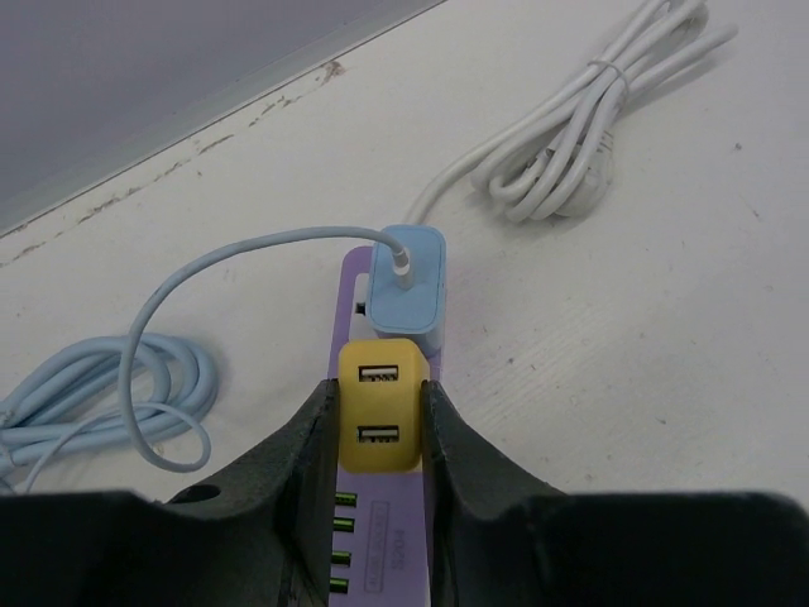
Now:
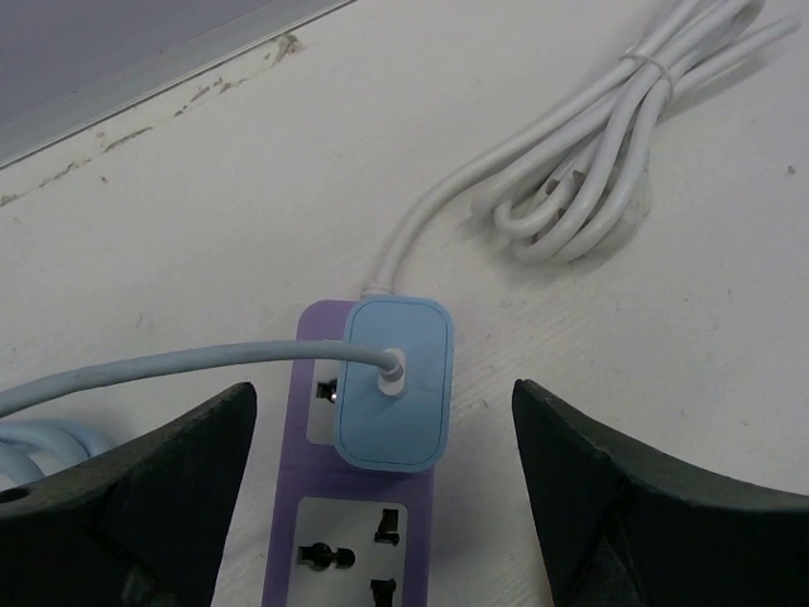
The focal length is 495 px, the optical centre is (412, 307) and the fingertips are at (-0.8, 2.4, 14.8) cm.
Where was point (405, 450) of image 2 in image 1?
[413, 320]
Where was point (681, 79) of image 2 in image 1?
[637, 78]
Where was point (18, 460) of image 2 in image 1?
[162, 362]
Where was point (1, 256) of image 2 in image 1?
[130, 230]
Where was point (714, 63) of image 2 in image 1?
[665, 64]
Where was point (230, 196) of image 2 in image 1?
[291, 182]
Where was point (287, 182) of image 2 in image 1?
[333, 171]
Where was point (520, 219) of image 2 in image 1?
[506, 187]
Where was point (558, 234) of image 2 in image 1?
[533, 195]
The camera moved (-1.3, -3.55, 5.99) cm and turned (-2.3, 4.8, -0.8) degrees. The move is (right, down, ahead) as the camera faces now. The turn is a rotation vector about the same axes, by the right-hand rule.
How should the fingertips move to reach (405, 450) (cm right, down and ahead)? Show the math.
Same point in image 1: (413, 320)
Lens distortion: small
With the camera's turn undone = (413, 320) rotated by (2.3, -4.8, 0.8) degrees = (371, 300)
Shift in y = 300 - 450 = -150 px
Pixels from centre = 300 - 307 = -7 px
Depth = (focal length · move down - pixels from centre · move ahead) / shift = (495 · (-3.55) - (-7) · 5.99) / (-150) = (-1757.25 - (-41.93)) / (-150) = -1715.32 / (-150) = 11.4 cm
Right of the camera = (x - centre x) · depth / focal length = (405 - 412) · 11.4 / 495 = -0.2 cm
Down from the camera = (y - centre y) · depth / focal length = (450 - 307) · 11.4 / 495 = 3.3 cm
From the fingertips = (right, down, depth) - fingertips = (-0.2, 3.3, 11.4) - (-0.8, 2.4, 14.8) = (0.6, 0.9, -3.4) cm
Would the fingertips close on that exact spot? no
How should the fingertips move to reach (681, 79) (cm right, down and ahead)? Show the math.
Same point in image 1: (637, 78)
Lens distortion: small
With the camera's turn undone = (637, 78) rotated by (2.3, -4.8, 0.8) degrees = (596, 65)
Shift in x = 596 - 681 = -85 px
Pixels from centre = 596 - 412 = 184 px
Depth = (focal length · move right - pixels from centre · move ahead) / shift = (495 · (-1.3) - 184 · 5.99) / (-85) = (-643.5 - 1102.16) / (-85) = -1745.66 / (-85) = 20.5 cm
Right of the camera ≈ 11.3 cm
Down from the camera ≈ -9.6 cm
From the fingertips = (right, down, depth) - fingertips = (11.3, -9.6, 20.5) - (-0.8, 2.4, 14.8) = (12.1, -12.0, 5.7) cm
Would the fingertips close on that exact spot? no
